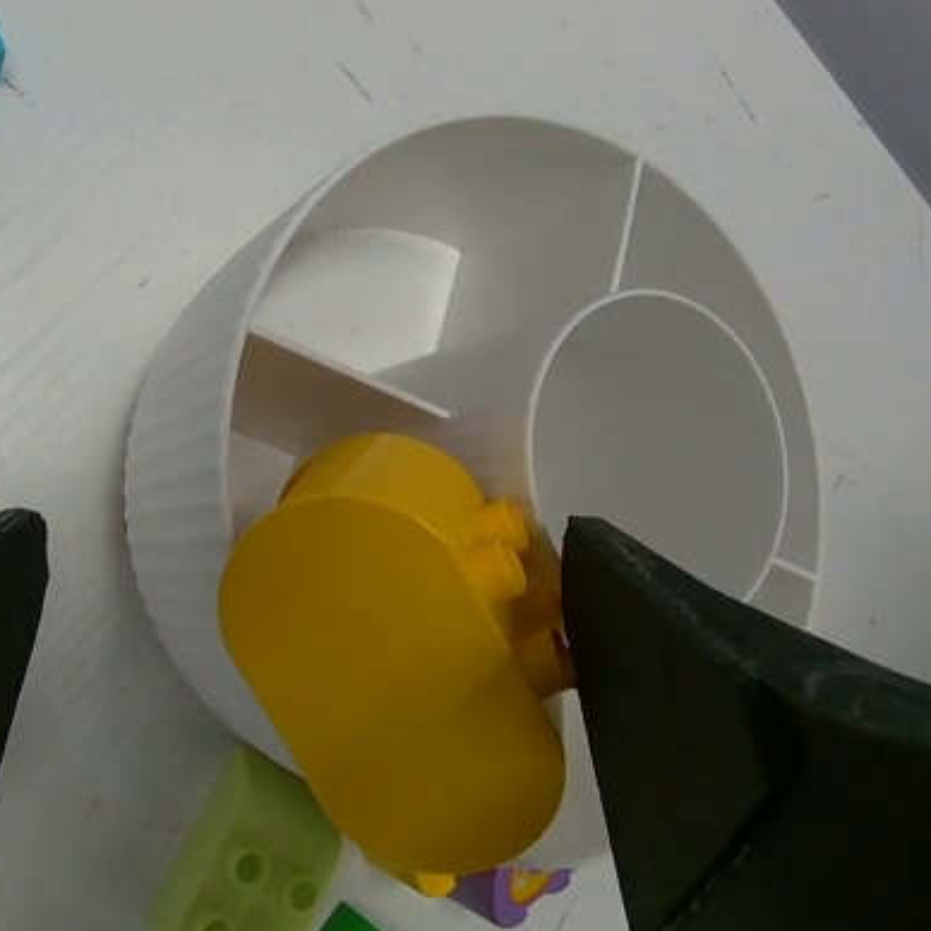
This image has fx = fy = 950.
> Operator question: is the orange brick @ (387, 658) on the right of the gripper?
yes
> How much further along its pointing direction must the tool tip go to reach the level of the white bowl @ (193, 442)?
about 19 mm
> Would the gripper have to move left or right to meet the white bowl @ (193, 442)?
left
